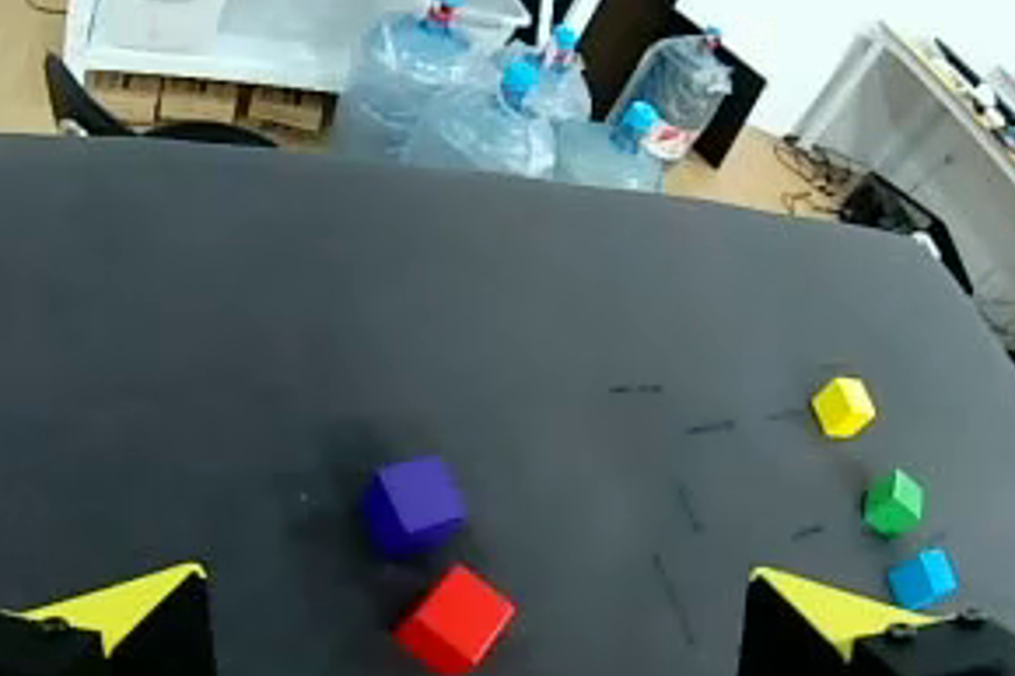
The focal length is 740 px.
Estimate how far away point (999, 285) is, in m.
2.68
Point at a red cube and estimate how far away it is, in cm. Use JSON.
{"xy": [453, 628], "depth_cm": 25.6}
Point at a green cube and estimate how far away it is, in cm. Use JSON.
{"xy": [897, 502], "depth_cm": 41.3}
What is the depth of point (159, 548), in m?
0.26
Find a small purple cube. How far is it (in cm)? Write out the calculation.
Pixel: (414, 506)
Edge pixels: (369, 521), (458, 488)
Span in the image = sqrt((458 - 369)^2 + (521 - 488)^2) = 95 px
True span ≈ 3.9 cm
Depth = focal length * true span / span in the image = 740 * 3.9 / 95 = 30.4 cm
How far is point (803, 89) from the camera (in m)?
2.77
